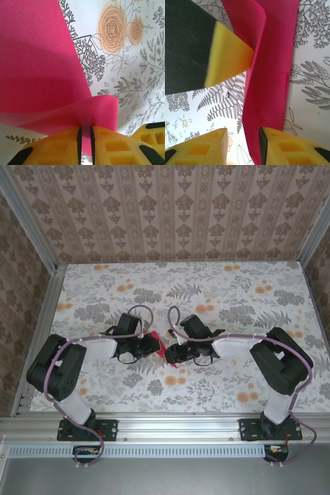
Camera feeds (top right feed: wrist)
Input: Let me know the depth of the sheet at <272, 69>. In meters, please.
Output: about 0.110 m
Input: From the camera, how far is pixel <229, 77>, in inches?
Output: about 3.3 in
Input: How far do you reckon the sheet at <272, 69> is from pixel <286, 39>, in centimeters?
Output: about 2.5 cm
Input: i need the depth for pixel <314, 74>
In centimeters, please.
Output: about 9.6 cm
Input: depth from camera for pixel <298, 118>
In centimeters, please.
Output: about 10.1 cm
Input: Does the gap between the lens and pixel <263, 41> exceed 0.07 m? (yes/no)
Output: yes
